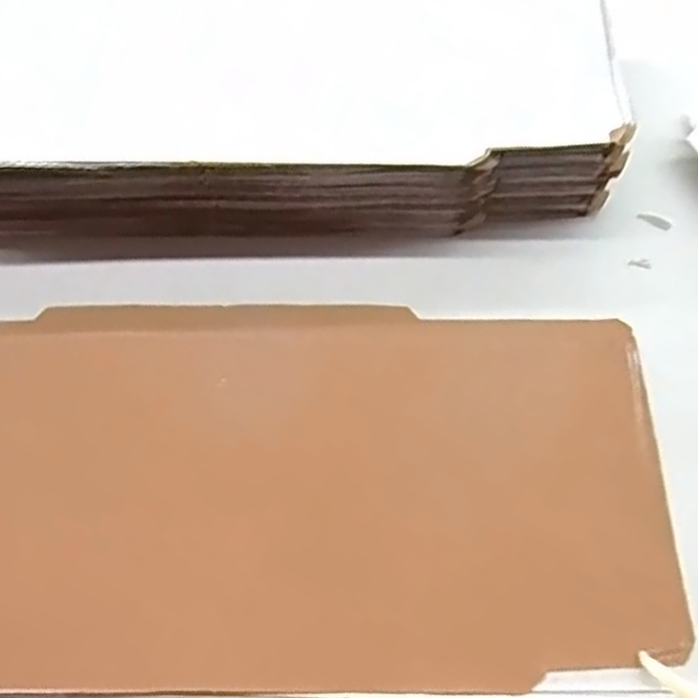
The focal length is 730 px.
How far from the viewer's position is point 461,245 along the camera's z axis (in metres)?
0.43

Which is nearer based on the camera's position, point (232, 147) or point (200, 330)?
point (200, 330)

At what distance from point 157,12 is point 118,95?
0.05 metres

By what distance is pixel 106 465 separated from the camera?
0.38 metres

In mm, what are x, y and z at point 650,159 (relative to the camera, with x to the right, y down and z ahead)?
(170, -106, 453)

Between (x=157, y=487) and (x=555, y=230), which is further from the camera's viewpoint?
(x=555, y=230)

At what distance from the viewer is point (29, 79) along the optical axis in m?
0.43

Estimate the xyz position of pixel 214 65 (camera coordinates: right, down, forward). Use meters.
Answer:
(-0.079, -0.163, 0.438)

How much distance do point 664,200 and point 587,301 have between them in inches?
3.00

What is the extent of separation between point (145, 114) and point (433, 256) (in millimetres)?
191

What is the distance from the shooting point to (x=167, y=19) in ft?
1.41

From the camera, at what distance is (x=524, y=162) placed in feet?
1.32

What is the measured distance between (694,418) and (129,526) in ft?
0.97

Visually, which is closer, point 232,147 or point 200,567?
point 200,567

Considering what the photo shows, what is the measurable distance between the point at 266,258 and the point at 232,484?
0.424 ft

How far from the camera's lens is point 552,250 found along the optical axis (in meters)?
0.43

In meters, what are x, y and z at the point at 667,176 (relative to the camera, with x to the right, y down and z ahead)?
(0.177, -0.095, 0.446)

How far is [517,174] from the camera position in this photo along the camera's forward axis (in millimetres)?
406

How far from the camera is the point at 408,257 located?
0.43 meters

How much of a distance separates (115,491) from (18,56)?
25.8cm

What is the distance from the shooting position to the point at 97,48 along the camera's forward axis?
43.0cm
